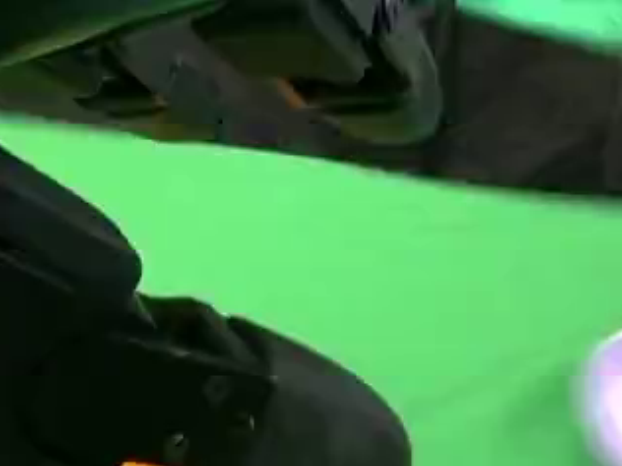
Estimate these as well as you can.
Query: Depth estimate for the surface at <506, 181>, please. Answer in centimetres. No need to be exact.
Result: about 104 centimetres
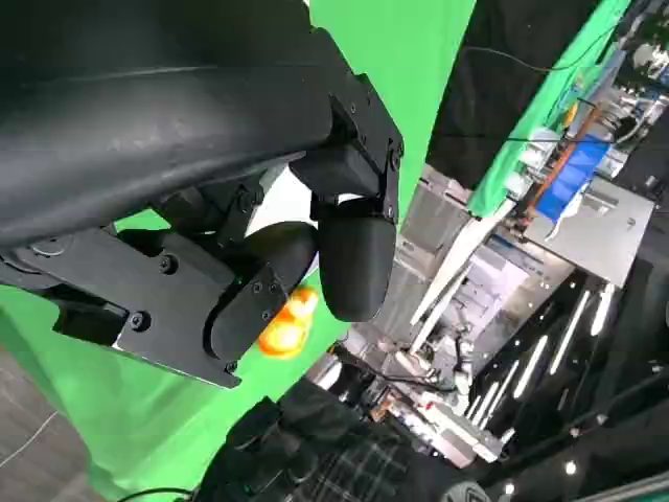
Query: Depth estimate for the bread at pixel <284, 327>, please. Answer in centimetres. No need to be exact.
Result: about 52 centimetres
